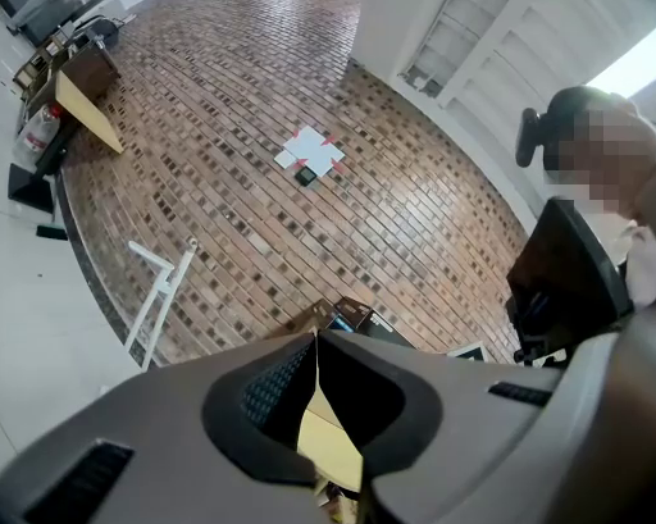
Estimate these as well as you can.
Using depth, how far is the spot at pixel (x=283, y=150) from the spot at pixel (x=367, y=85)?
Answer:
859 millimeters
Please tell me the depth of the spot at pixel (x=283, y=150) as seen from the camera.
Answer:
935 millimeters
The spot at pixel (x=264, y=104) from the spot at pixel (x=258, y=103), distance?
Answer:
46 millimeters
